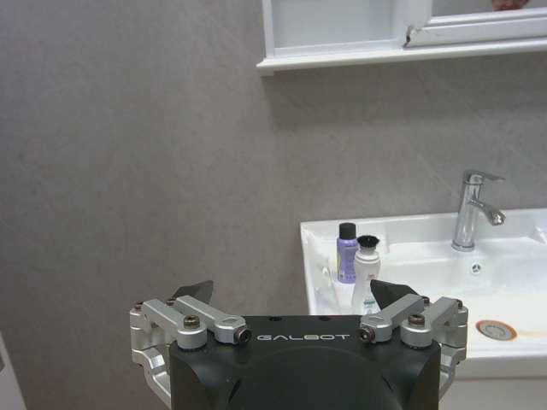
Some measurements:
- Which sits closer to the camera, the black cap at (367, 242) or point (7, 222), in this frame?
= black cap at (367, 242)
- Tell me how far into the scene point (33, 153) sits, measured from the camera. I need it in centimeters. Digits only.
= 86
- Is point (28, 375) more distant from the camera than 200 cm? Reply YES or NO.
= NO.
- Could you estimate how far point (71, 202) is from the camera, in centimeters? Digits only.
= 89
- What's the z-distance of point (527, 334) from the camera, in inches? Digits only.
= 27
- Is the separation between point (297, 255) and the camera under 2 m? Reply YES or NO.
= YES.
